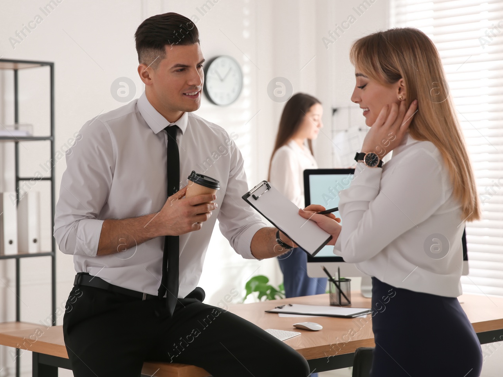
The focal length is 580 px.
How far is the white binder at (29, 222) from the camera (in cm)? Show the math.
Edges: (27, 191), (29, 253)
Physical size ≈ 38.8 cm
Size in pixels = √((29 - 27)² + (253 - 191)²) = 62 px
Depth = focal length × physical size / size in pixels = 580 × 38.8 / 62 = 363.0 cm
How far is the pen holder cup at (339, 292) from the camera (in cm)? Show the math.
Edges: (340, 278), (339, 306)
Physical size ≈ 11.9 cm
Size in pixels = √((340 - 339)² + (306 - 278)²) = 28 px
Depth = focal length × physical size / size in pixels = 580 × 11.9 / 28 = 246.5 cm
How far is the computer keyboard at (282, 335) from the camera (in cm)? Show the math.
Edges: (264, 330), (300, 334)
Physical size ≈ 11.6 cm
Size in pixels = √((300 - 264)² + (334 - 330)²) = 36 px
Depth = focal length × physical size / size in pixels = 580 × 11.6 / 36 = 186.9 cm
